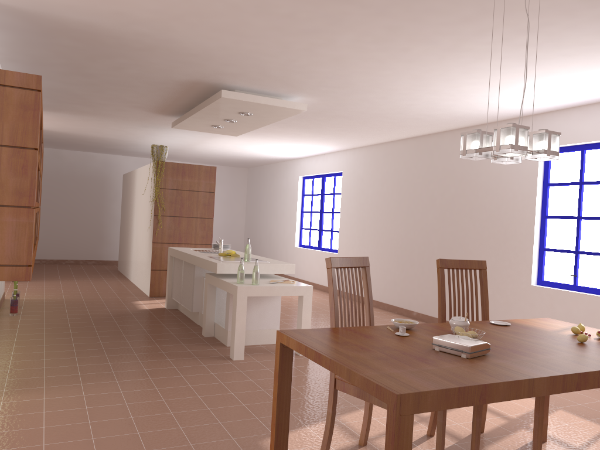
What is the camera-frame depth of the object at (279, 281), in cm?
493.4
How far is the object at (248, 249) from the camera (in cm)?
528.9
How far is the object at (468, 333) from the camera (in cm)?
239.4
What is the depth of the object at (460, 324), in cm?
253.3
